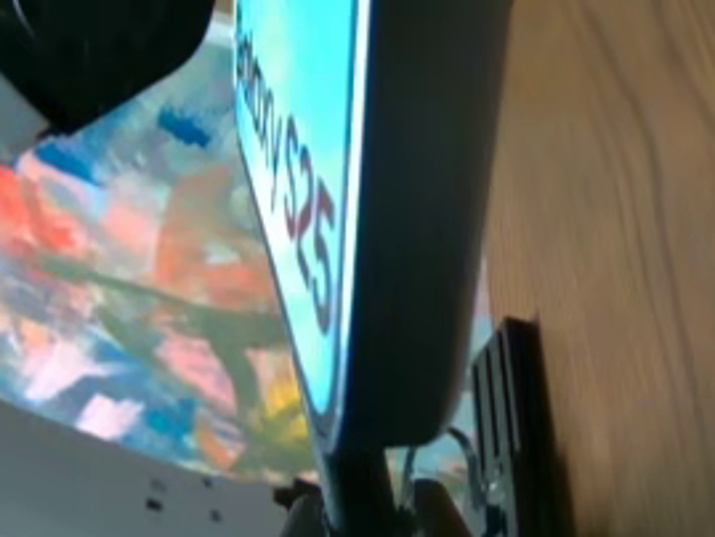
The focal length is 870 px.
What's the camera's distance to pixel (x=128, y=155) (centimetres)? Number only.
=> 98.6
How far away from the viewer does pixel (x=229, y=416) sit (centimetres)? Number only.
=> 134.0
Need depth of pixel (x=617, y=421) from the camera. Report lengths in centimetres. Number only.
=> 45.8
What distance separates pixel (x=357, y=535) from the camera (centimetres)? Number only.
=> 8.3
